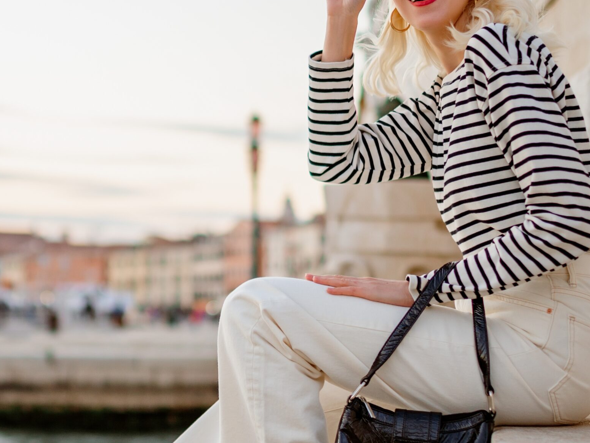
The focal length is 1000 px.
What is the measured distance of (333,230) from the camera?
9.45 meters

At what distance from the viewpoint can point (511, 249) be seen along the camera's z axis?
1.71 metres

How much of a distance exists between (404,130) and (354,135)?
12 cm

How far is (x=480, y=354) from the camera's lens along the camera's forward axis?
1.74m

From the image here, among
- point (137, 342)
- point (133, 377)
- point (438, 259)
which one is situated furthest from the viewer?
point (137, 342)

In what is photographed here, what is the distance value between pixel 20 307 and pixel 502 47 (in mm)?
52384

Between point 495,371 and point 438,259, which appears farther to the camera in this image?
point 438,259

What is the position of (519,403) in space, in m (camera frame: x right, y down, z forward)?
(0.37, 0.31, 1.76)

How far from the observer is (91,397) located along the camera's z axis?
13.4 m

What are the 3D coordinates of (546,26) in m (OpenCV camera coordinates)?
(0.49, -0.39, 2.09)

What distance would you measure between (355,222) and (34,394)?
21.1 ft

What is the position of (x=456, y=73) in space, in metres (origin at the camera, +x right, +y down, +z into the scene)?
(0.29, -0.27, 1.89)

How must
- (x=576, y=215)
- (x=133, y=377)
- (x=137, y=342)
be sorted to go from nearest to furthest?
(x=576, y=215) < (x=133, y=377) < (x=137, y=342)

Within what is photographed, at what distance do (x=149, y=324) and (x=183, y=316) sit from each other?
8.65 m

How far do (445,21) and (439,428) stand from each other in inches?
32.6

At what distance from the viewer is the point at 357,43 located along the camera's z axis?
2326mm

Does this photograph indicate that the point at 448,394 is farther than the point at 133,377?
No

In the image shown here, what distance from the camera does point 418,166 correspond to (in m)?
2.28

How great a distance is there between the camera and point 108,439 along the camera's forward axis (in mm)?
12496

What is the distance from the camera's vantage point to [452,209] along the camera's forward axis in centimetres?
191

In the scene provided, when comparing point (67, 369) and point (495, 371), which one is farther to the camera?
point (67, 369)

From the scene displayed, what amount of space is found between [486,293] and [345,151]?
0.56 meters

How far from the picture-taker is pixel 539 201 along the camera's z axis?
5.63 feet
